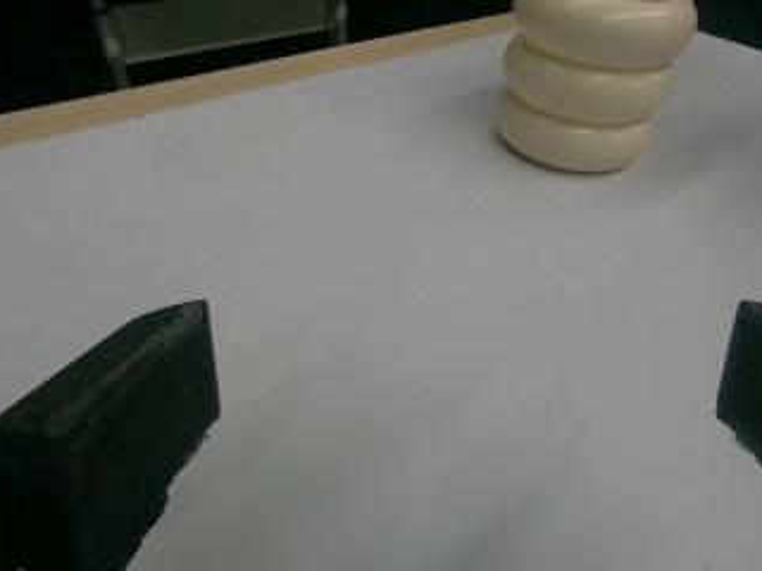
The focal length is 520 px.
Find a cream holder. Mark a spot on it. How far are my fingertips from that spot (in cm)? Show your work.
Where the fingertips would meet: at (465, 319), depth: about 11.4 cm
Cream holder: at (591, 51), depth: about 27.4 cm
Ahead = object depth - fingertip depth = 27.4 - 11.4 = 16.0 cm
Right of the fingertips: about 8.1 cm
Down from the fingertips: about -13.2 cm
Distance = sqrt(ahead^2 + right^2 + down^2) = sqrt(16.0^2 + 8.1^2 + (-13.2)^2) = 22.3 cm
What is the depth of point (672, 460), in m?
0.18
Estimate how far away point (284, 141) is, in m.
0.32
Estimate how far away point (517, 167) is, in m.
0.33
